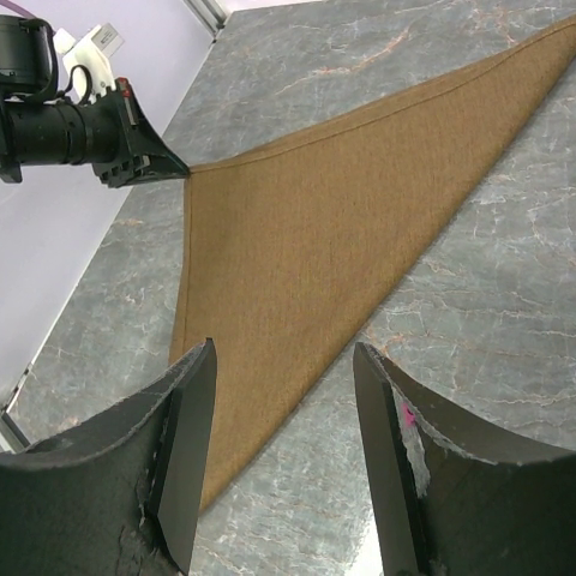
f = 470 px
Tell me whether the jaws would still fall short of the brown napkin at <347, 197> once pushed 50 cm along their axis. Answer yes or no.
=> no
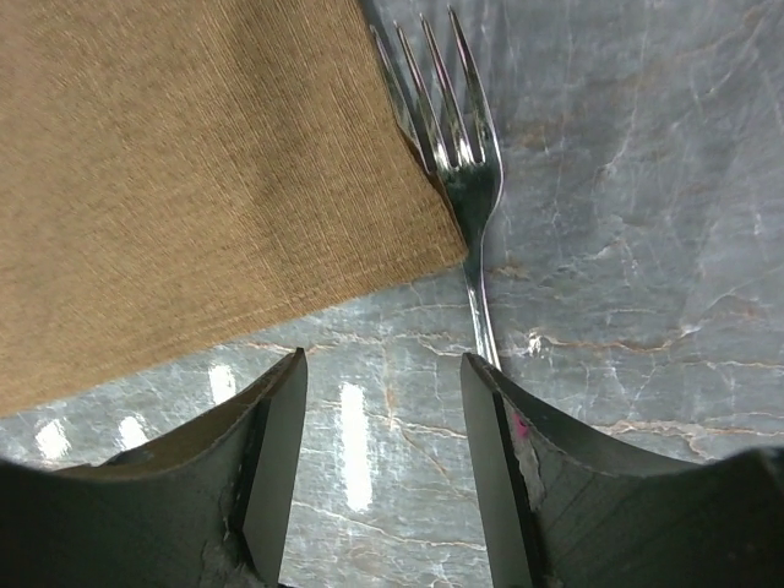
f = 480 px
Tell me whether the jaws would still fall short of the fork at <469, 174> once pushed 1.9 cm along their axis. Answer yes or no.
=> yes
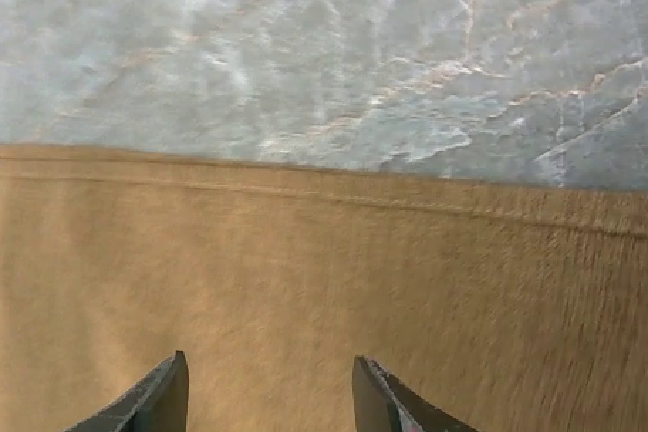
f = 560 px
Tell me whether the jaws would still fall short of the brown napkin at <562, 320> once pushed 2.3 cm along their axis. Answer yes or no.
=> no
